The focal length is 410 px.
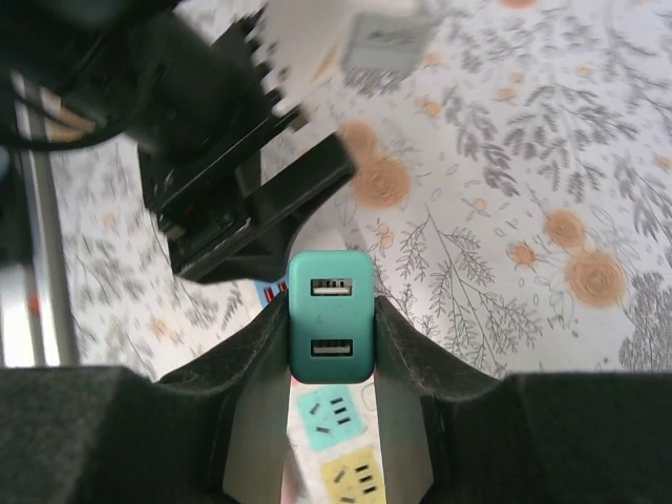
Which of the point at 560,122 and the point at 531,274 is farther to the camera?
the point at 560,122

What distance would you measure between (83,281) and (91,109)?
20.9 cm

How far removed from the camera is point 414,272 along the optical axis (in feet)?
1.005

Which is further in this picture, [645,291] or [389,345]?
[645,291]

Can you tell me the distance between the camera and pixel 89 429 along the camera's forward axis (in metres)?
0.032

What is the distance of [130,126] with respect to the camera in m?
0.162

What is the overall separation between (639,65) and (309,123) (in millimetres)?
279

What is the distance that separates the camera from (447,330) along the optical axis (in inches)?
11.62

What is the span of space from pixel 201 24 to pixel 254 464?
400mm

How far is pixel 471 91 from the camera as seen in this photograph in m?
0.341

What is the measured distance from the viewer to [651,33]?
1.136 feet

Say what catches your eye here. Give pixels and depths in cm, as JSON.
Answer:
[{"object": "teal plug", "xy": [330, 328], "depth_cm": 12.3}]

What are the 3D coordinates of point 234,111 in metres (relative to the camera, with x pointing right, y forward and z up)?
(-0.046, 0.181, 0.061)

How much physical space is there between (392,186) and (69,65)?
23.0cm

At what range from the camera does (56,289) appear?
317mm

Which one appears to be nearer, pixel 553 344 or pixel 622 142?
pixel 553 344

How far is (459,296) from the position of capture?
0.300 meters

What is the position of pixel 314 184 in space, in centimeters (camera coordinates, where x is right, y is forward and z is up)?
(-1.0, 17.8, 2.8)
